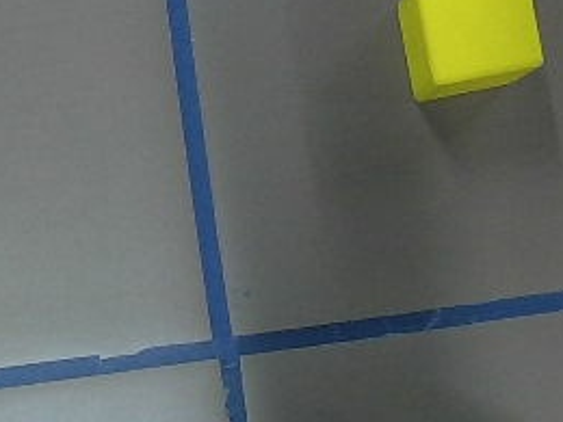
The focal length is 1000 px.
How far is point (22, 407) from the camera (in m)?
0.498
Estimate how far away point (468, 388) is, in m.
0.494
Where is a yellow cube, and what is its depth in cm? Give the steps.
Pixel: (470, 35)
Edge pixels: (404, 41), (536, 15)
Span in pixels = sqrt((536 - 404)^2 + (41 - 15)^2) = 135 px
True span: about 5.9 cm
Distance = focal length * true span / span in pixels = 1000 * 5.9 / 135 = 43.7 cm
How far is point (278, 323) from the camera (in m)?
0.495
